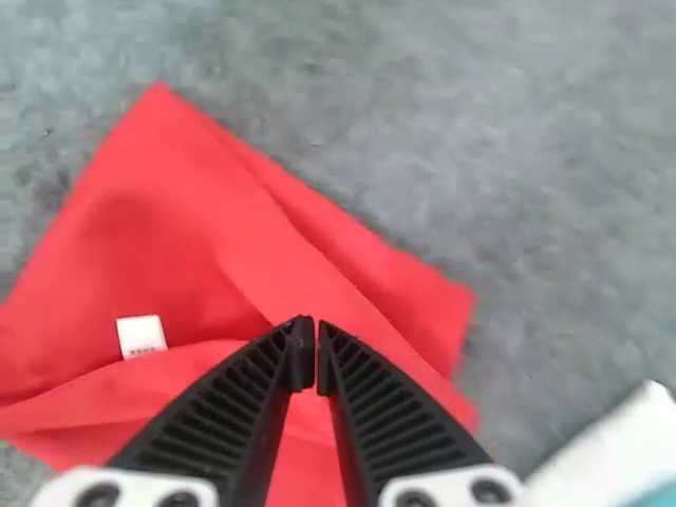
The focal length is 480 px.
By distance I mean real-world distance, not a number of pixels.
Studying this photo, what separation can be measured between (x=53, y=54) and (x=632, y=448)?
12.22 inches

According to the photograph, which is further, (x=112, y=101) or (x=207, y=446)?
(x=112, y=101)

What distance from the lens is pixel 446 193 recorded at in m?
0.22

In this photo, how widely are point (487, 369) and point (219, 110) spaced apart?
172mm

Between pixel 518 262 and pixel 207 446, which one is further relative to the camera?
pixel 518 262

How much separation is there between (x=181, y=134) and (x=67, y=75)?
52mm

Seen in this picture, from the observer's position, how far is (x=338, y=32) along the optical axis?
0.670ft

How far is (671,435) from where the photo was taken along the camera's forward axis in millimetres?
228

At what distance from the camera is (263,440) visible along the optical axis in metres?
0.10

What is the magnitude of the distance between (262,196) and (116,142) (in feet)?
0.20

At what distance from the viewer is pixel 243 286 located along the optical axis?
0.20 meters

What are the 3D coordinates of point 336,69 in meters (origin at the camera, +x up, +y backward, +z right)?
(0.077, -0.206, 0.001)

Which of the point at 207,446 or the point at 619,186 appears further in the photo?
the point at 619,186

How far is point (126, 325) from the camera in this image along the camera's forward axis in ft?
0.65

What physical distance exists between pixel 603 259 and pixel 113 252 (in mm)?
221

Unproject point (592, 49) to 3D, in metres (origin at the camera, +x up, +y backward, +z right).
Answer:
(0.089, -0.214, 0.115)

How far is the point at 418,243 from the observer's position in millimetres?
221

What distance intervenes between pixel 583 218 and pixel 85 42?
0.756 feet

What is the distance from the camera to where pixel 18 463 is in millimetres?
221

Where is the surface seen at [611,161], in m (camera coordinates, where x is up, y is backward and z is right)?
(0.040, -0.223, 0.128)

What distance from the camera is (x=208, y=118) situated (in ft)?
0.66
